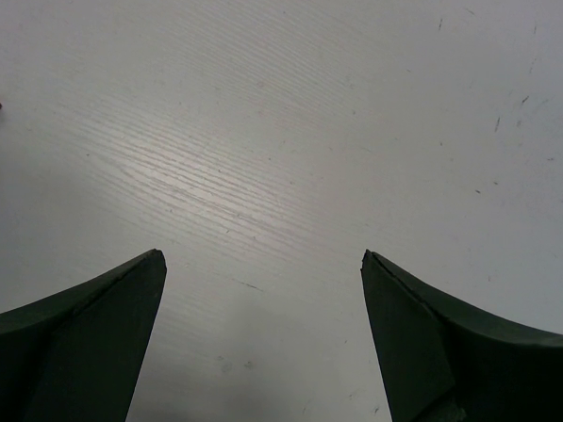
> distance from point (488, 37) to point (554, 225) in centimetres?
~18.4cm.
> How far away from the viewer does point (488, 37) sit in centimetres?
~34.8cm.
> Which of point (550, 252) and point (157, 397) is the camera farther from?
Point (550, 252).
> At what distance from the camera does point (554, 225) appear in centimetres?
~33.0cm.
